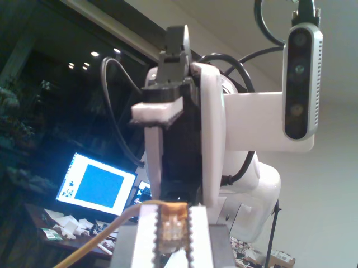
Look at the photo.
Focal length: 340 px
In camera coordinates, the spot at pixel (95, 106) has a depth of 3.01 m.
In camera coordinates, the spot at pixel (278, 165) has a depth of 3.42 m.
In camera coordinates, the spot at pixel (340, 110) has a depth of 3.18 m.
